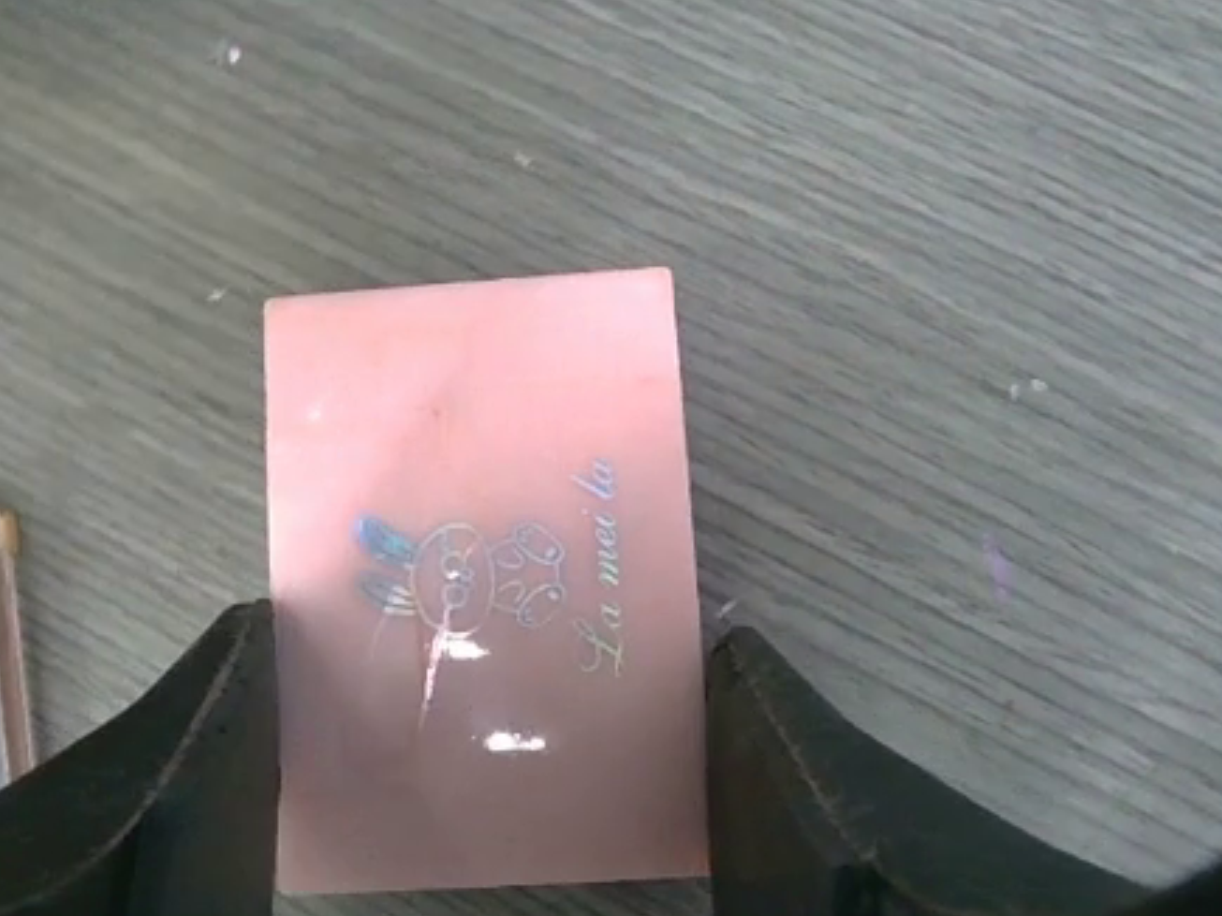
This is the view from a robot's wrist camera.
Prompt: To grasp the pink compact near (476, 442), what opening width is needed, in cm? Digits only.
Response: 5

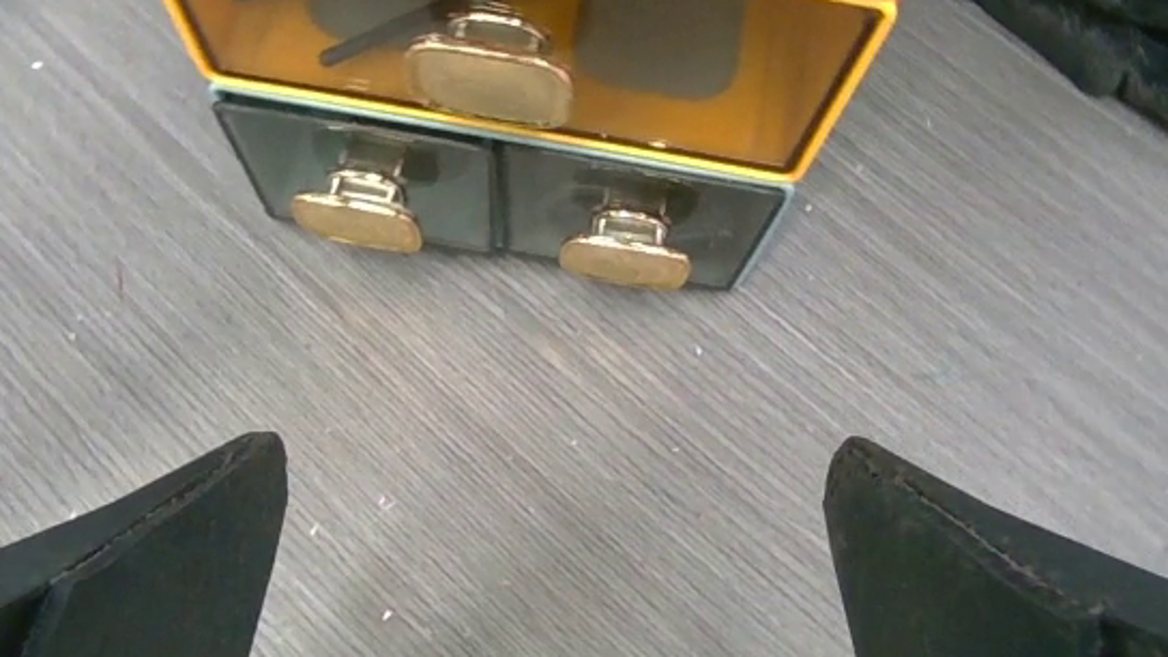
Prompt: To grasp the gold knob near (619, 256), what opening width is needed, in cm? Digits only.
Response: 2

